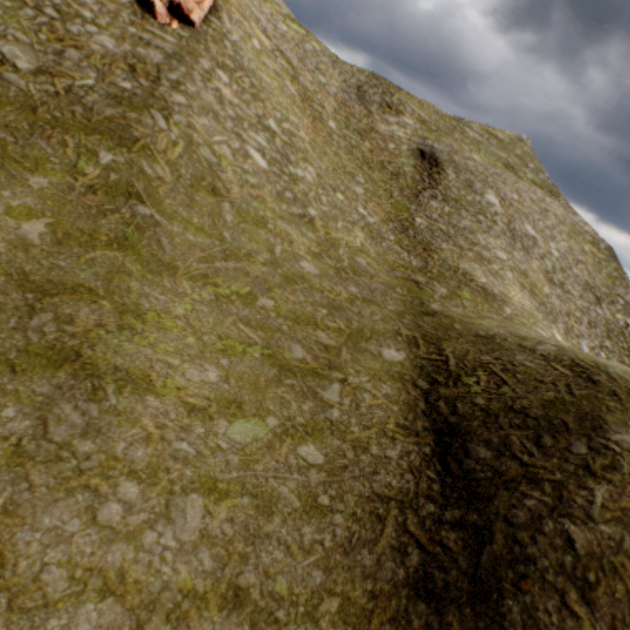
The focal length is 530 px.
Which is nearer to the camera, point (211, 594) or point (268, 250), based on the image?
point (211, 594)

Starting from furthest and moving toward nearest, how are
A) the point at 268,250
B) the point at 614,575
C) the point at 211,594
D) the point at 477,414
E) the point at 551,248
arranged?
the point at 551,248 → the point at 268,250 → the point at 477,414 → the point at 614,575 → the point at 211,594

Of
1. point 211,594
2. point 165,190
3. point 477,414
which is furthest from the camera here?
point 165,190

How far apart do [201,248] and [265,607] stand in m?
15.1

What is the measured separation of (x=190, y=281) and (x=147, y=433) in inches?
298

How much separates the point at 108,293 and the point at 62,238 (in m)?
3.14

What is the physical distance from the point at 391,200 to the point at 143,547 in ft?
104

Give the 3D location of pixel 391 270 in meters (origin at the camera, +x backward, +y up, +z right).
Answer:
(-32.83, 2.71, 4.85)

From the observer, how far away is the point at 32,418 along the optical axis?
53.4 feet

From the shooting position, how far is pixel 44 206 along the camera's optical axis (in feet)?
72.4

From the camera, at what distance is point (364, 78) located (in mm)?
59916

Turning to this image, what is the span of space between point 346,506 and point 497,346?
1158 centimetres

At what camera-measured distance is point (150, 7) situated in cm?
3482

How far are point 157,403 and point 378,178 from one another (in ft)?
99.3

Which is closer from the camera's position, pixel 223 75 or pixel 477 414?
pixel 477 414

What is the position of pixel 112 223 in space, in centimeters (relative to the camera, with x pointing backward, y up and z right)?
(-2286, 362, -807)

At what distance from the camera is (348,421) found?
2050 centimetres

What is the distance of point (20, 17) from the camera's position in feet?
96.7

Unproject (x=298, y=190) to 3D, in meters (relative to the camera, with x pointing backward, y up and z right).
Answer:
(-32.95, 7.42, -0.83)

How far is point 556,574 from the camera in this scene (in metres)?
16.0

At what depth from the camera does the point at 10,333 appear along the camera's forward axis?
58.4 feet

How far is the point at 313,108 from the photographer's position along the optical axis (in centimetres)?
4438

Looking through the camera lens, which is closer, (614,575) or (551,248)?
(614,575)
